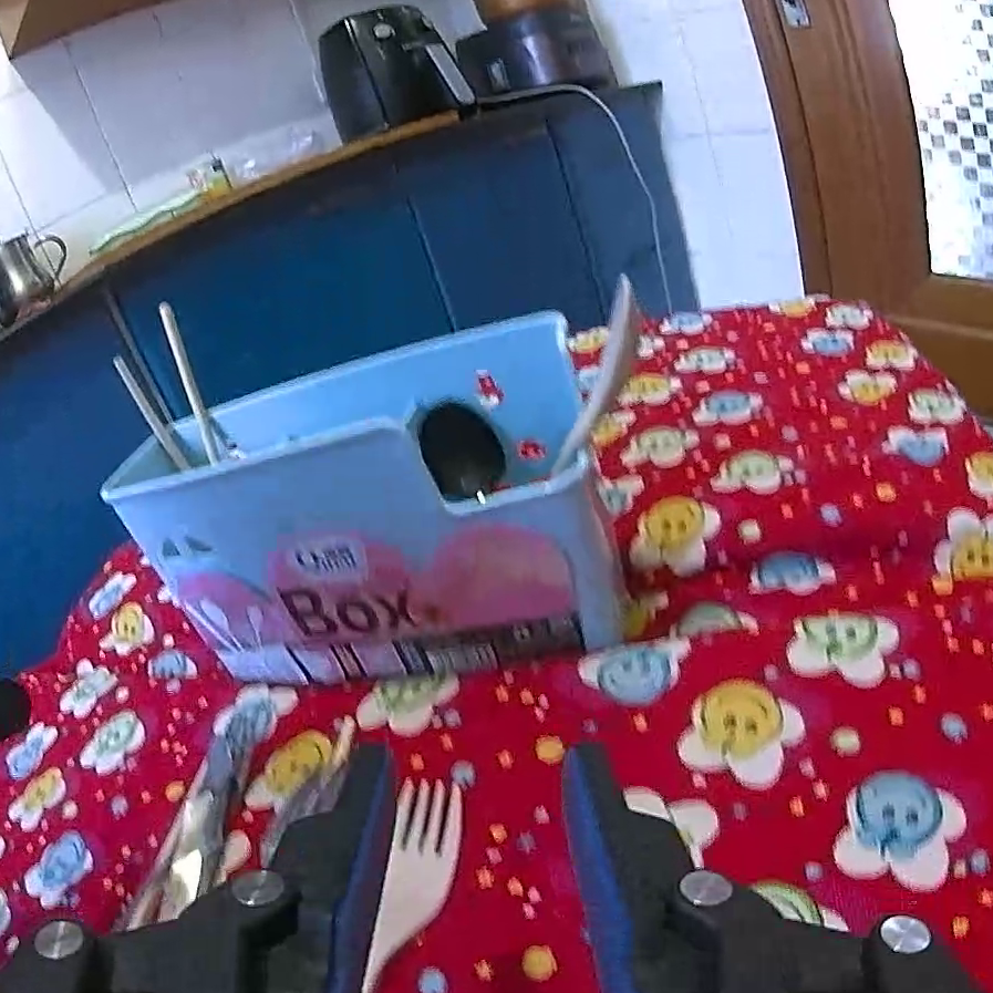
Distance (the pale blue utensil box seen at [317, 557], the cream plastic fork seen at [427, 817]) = 9.8 cm
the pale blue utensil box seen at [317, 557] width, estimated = 12.5 cm
